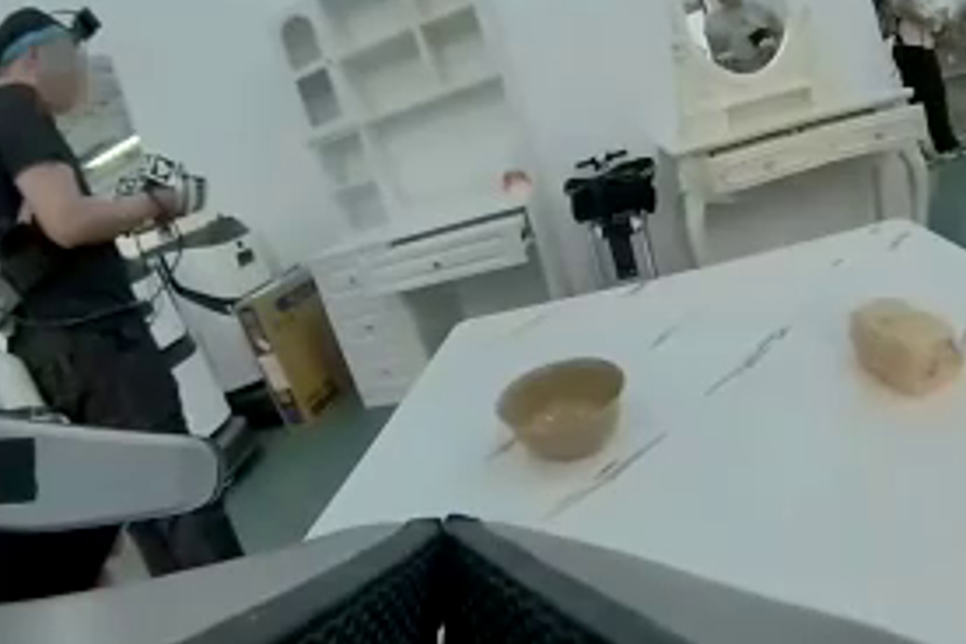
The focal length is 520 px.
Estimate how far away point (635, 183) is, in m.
2.06
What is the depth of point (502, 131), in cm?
233.5
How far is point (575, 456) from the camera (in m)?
0.42
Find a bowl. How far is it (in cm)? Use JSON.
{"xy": [565, 407], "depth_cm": 48.3}
